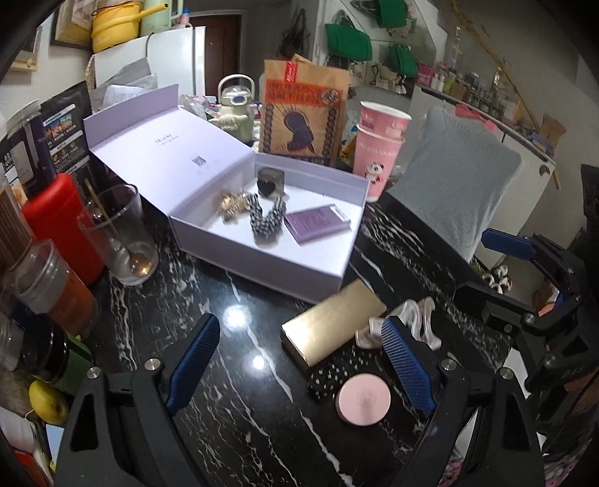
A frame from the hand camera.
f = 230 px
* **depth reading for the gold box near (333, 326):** 20.0 centimetres
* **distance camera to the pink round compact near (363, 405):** 16.3 centimetres
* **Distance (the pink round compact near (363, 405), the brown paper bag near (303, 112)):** 43.2 centimetres
